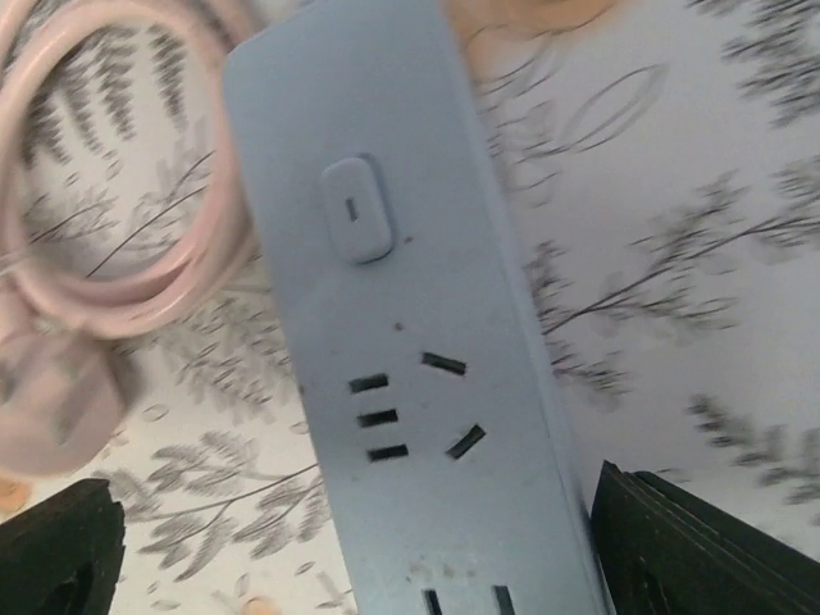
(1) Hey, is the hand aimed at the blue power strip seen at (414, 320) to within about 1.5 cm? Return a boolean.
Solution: false
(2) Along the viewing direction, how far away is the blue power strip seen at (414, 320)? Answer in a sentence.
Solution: The blue power strip seen at (414, 320) is at a depth of 9.1 cm.
